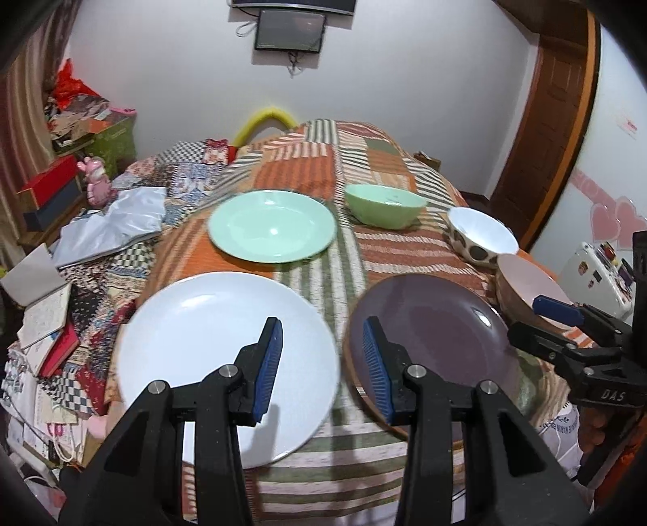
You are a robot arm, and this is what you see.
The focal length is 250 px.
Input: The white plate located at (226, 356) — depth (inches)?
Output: about 7.8 inches
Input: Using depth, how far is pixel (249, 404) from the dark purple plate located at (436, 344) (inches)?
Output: about 8.1 inches
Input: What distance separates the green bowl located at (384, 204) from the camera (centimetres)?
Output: about 35.1 centimetres
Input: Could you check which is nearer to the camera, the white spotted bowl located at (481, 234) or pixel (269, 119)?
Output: the white spotted bowl located at (481, 234)
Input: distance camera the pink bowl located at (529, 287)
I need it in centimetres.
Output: about 29.2 centimetres
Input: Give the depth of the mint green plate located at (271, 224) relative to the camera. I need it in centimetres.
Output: about 36.3 centimetres
